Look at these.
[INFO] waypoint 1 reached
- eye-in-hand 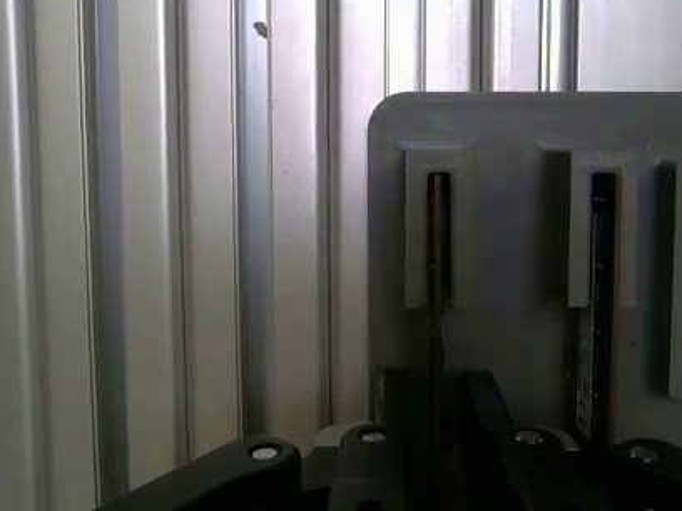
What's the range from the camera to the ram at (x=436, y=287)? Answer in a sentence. That's 14.5 cm.
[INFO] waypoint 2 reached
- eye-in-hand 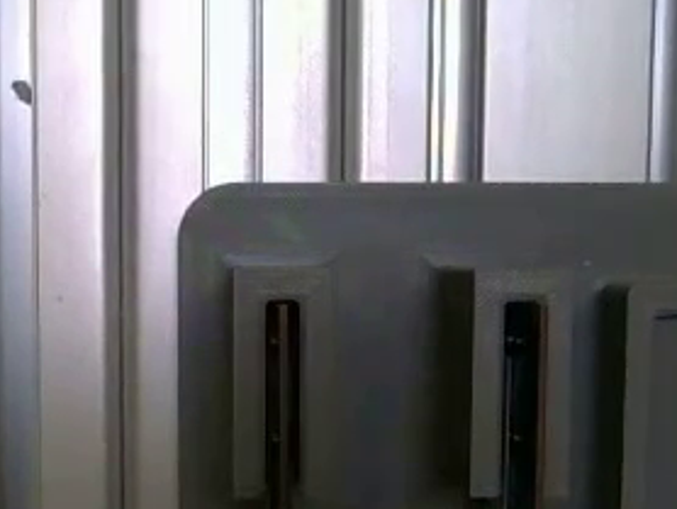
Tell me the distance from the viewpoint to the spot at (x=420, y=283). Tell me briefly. Looks like 16.7 cm.
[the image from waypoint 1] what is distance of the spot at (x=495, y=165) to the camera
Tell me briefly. Looks like 16.0 cm.
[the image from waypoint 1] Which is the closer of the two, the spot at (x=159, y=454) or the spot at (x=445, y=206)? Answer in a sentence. The spot at (x=445, y=206) is closer to the camera.
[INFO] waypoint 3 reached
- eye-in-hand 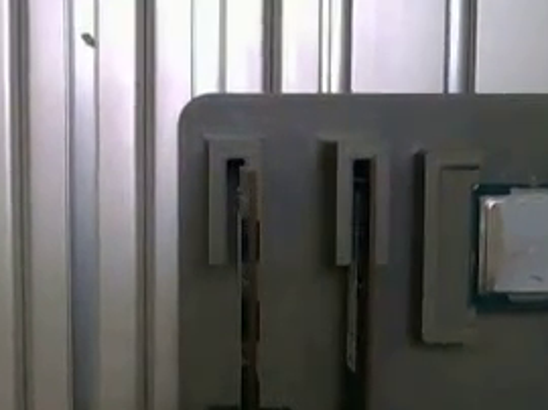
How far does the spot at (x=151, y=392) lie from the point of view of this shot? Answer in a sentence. It's about 25.7 cm away.
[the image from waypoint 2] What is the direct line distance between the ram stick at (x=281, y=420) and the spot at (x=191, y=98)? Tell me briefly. Estimated: 5.9 cm.
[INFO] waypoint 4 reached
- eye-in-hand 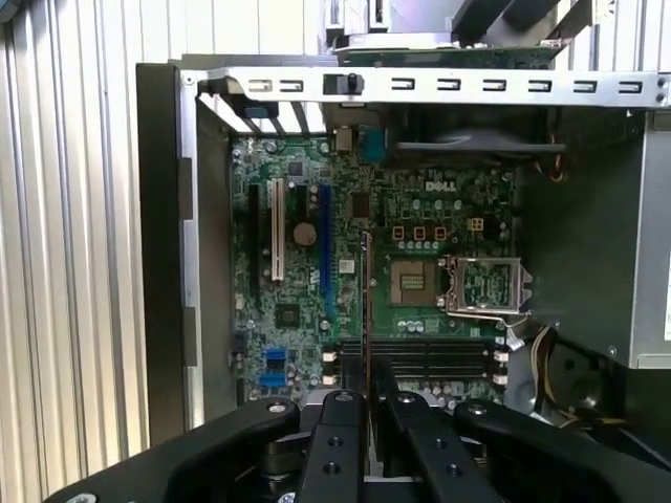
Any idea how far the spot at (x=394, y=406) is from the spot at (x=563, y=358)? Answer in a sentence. It's about 34.1 cm.
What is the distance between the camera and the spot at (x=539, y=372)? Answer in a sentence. It's 37.7 cm away.
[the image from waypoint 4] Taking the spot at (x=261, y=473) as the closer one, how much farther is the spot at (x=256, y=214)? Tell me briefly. Roughly 25.3 cm.
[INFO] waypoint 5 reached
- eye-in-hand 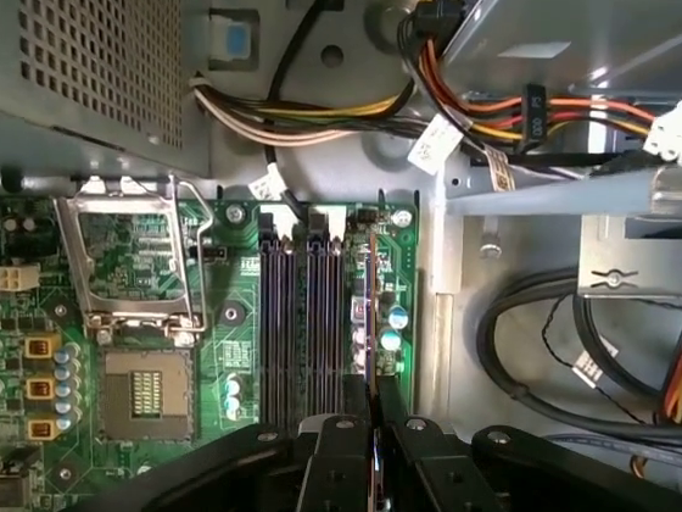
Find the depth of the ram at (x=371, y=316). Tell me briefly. Somewhere near 20.6 cm.
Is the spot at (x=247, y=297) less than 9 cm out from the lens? no
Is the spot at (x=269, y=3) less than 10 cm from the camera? no
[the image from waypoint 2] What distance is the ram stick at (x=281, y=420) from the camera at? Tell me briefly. Close to 16.0 cm.
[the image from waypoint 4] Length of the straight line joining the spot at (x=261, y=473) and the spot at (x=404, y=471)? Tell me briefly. Straight line: 3.6 cm.
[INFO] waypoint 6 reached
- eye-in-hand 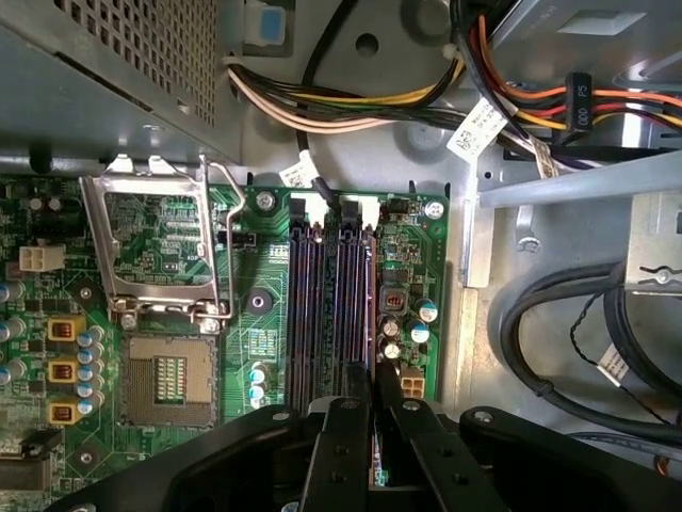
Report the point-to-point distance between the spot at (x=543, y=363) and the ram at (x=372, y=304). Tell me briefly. 9.8 cm
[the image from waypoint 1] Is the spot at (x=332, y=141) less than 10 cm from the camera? no
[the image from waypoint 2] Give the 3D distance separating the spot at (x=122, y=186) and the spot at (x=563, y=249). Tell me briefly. About 7.7 cm apart.
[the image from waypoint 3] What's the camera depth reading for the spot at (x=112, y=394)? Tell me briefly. Looks like 25.6 cm.
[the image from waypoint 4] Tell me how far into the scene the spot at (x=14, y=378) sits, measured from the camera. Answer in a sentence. It's roughly 39.0 cm from the lens.
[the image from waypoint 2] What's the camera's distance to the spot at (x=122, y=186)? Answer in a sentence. The depth is 17.1 cm.
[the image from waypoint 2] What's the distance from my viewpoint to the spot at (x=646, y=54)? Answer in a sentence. It's 18.3 cm away.
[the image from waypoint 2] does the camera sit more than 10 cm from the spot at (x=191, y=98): yes
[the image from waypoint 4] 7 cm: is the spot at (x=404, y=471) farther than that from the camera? yes
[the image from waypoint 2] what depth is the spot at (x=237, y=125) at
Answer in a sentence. It's 17.3 cm away.
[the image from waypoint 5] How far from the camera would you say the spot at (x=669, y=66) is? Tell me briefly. Approximately 16.4 cm.
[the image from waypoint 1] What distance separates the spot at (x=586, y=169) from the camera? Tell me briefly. Maybe 13.9 cm.
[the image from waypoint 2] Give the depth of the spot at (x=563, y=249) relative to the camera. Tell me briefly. Estimated at 17.1 cm.
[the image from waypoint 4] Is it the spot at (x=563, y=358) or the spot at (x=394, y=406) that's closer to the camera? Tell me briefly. The spot at (x=394, y=406), I think.
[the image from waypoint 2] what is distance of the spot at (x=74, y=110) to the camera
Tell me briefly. Roughly 17.0 cm from the viewpoint.
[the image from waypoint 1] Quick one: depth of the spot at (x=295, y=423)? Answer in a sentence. That's 18.4 cm.
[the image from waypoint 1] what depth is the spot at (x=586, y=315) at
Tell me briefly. Close to 15.0 cm.
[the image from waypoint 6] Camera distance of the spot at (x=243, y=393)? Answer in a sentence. The depth is 18.7 cm.
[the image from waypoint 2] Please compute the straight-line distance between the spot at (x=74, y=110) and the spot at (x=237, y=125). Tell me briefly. 2.9 cm or so.
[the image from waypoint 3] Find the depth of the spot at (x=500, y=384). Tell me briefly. Approximately 25.9 cm.
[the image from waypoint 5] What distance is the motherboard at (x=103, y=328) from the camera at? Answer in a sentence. I'd estimate 20.7 cm.
